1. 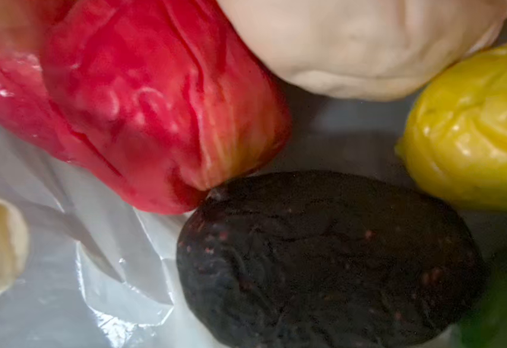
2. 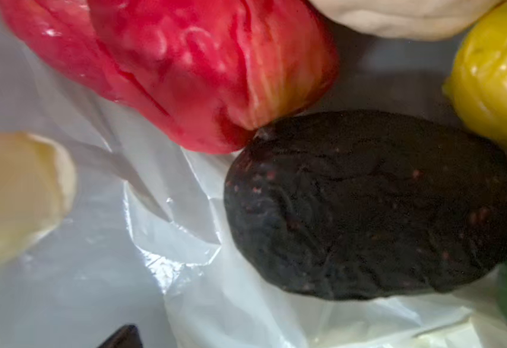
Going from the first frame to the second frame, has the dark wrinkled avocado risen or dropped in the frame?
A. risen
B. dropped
A.

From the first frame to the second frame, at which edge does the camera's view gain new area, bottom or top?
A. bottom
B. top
A.

